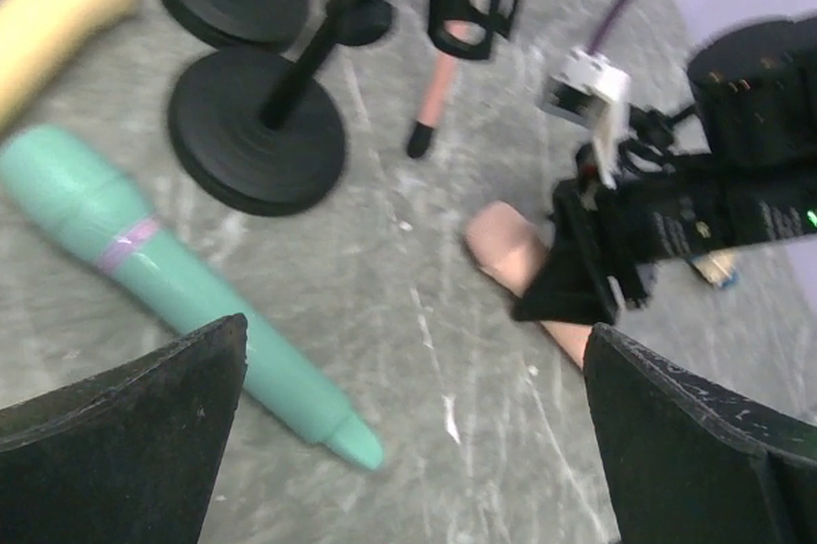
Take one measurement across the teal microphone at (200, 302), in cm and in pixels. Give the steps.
Actual size ≈ 23.5 cm
Edge pixels: (10, 139), (382, 458)
Apparent size = √((382 − 10)² + (458 − 139)²) = 490 px
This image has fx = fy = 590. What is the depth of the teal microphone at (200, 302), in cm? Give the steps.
Depth = focal length × actual size / apparent size = 590 × 23.5 / 490 = 28.3 cm
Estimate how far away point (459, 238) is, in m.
0.439
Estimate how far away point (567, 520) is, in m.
0.405
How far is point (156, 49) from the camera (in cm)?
35.2
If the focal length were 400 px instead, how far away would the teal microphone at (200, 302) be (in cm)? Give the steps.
Depth = focal length × actual size / apparent size = 400 × 23.5 / 490 = 19.2 cm
